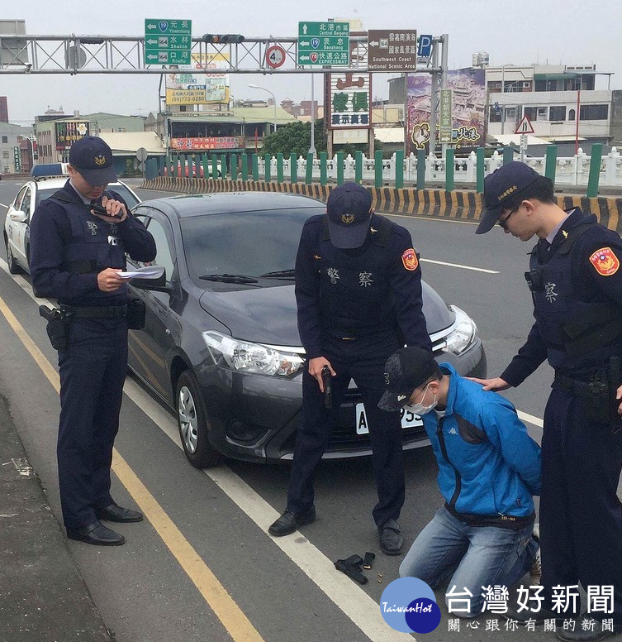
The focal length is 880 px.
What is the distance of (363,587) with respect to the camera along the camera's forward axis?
3824 millimetres

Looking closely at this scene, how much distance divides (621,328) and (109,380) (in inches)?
94.9

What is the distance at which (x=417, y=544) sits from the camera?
3.76 m

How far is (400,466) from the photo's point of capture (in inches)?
166

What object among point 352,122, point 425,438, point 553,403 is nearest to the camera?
point 553,403

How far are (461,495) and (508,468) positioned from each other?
226mm

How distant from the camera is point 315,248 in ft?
13.5

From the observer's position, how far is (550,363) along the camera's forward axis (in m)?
3.41

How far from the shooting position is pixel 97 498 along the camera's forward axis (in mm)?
4480

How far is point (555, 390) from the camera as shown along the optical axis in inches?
132

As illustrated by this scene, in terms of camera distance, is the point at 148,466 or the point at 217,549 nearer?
the point at 217,549

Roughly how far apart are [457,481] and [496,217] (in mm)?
1136

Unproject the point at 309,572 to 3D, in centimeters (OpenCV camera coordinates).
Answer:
(-1, 113, 396)

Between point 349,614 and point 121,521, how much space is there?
1469 millimetres

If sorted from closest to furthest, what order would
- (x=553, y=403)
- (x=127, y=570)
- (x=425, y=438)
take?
1. (x=553, y=403)
2. (x=127, y=570)
3. (x=425, y=438)

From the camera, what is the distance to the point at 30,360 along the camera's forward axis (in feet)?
26.7

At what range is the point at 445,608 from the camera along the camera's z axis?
3631mm

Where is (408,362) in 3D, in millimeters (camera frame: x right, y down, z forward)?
(382, 164, 3456)

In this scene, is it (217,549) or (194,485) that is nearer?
(217,549)

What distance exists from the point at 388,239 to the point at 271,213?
2423mm

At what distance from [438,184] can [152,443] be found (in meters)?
21.5

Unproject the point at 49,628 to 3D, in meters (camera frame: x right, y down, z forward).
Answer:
(-0.98, 1.15, 3.30)

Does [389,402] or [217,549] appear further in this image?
[217,549]
